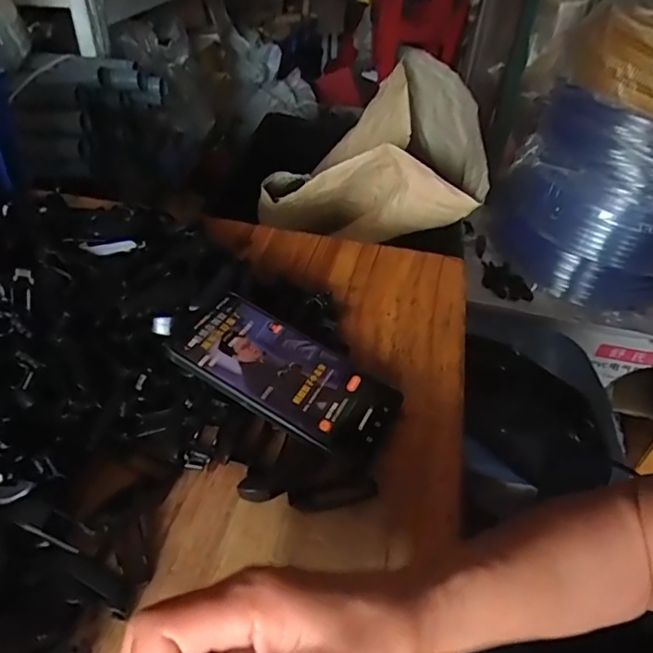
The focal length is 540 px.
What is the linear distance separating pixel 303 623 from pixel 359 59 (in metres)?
2.337

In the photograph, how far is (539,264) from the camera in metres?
0.911

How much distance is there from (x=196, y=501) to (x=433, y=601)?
17.5 centimetres

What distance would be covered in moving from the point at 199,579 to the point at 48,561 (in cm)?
8.1

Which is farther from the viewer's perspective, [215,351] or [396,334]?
[396,334]

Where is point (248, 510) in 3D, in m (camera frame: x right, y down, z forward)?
(-0.049, 0.115, 0.341)

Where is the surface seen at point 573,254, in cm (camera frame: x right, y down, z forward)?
(39.6, -11.5, 86.4)

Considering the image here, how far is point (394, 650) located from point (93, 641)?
0.169 m

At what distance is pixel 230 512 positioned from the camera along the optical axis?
1.122 ft

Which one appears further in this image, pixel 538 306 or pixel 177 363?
pixel 538 306

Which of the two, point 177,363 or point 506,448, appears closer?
point 177,363

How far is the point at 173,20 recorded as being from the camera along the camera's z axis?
1090mm

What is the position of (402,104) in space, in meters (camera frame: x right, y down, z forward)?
(0.112, -0.326, 0.790)

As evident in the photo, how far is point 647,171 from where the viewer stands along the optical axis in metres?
0.740

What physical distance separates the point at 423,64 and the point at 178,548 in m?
0.731

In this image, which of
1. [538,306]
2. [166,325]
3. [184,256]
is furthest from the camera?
[538,306]

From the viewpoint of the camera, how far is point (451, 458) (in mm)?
380

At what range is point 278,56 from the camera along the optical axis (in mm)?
1528

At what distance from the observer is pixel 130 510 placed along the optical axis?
33.3cm

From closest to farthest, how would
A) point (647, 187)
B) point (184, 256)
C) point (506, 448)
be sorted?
1. point (184, 256)
2. point (506, 448)
3. point (647, 187)

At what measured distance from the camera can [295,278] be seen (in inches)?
20.21

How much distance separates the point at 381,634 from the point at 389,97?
2.516ft

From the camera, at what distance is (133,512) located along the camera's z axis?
333 mm
